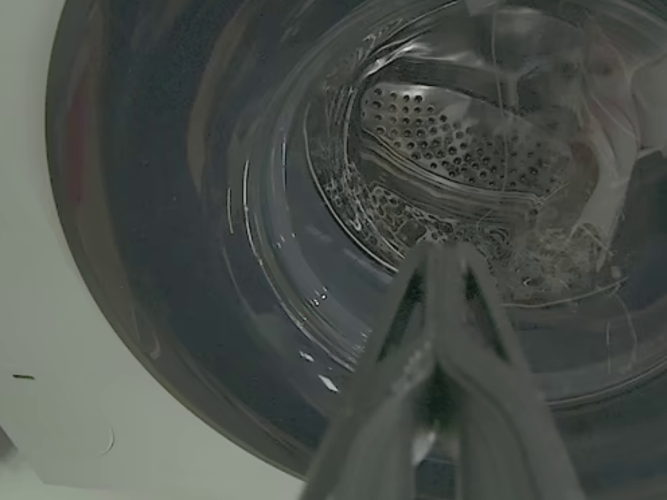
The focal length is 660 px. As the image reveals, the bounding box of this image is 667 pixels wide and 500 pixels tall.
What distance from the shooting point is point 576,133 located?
0.372 metres

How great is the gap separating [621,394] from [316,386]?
21.5 cm

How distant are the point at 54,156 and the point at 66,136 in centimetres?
1.9

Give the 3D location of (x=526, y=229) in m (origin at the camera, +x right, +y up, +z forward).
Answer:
(0.127, 0.014, 0.418)

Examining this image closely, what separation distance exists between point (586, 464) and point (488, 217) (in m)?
0.195

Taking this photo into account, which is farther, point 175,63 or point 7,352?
point 7,352

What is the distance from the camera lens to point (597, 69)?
0.332 meters

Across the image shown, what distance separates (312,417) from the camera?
465 millimetres

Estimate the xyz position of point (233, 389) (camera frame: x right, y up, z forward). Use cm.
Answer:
(-6.5, -9.3, 45.3)

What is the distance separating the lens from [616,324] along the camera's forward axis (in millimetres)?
436

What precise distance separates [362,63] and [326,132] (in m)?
0.050

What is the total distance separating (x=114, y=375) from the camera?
1.736ft

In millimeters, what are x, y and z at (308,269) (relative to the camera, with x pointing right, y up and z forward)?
(-15, -13, 445)

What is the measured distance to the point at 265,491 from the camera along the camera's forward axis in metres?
0.572

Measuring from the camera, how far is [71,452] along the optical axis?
608mm

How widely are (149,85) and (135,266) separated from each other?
117 mm

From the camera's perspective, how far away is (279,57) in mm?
338

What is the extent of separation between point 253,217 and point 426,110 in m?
0.123

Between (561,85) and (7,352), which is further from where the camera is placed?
(7,352)

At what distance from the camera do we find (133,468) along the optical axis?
23.61 inches
